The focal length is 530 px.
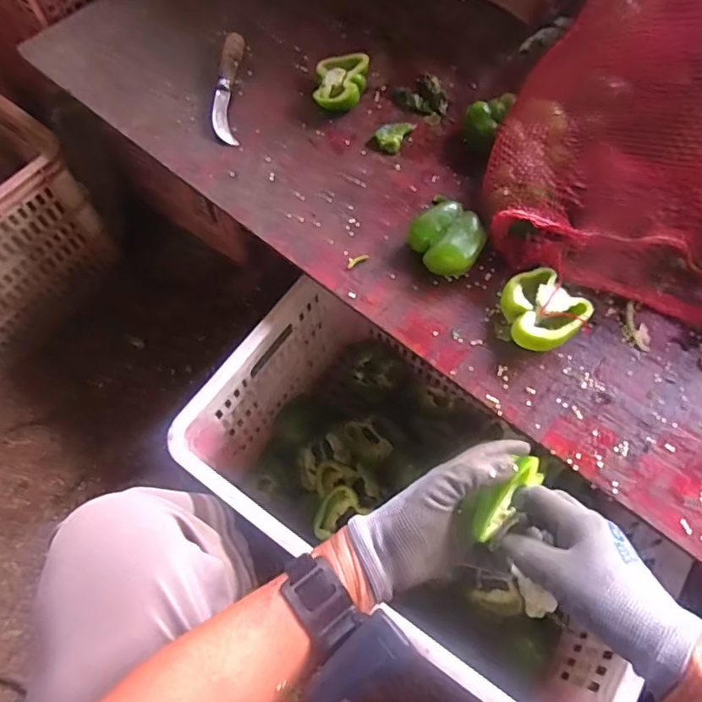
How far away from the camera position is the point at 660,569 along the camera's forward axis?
0.539m

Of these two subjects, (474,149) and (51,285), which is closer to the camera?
(474,149)

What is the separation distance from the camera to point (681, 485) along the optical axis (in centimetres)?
48.4

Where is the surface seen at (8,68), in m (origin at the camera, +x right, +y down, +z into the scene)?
(-0.833, -0.687, 1.277)

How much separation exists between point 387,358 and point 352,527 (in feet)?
1.633

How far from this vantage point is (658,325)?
555mm

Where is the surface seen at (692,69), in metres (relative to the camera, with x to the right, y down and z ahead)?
(0.348, -0.287, 0.536)

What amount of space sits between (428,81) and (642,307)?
412mm

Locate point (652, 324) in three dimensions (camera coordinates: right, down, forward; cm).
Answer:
(31.9, -2.8, 55.6)

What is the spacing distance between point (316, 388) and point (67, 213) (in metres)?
0.501

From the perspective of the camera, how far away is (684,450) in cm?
49.9

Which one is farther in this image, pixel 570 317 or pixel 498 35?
pixel 498 35

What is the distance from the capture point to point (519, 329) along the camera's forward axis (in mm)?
515

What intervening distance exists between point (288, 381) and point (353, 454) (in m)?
0.141

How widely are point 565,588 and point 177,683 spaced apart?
0.238 m

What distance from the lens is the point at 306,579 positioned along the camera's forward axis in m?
0.344

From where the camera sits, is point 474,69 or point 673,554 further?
point 474,69

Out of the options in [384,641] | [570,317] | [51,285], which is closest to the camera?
[384,641]

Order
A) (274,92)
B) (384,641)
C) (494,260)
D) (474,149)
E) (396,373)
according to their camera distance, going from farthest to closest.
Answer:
1. (396,373)
2. (274,92)
3. (474,149)
4. (494,260)
5. (384,641)

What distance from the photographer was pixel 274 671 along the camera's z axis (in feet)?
1.052

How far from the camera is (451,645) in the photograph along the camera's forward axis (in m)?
0.696

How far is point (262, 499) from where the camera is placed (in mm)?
761

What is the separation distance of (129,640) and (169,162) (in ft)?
1.769
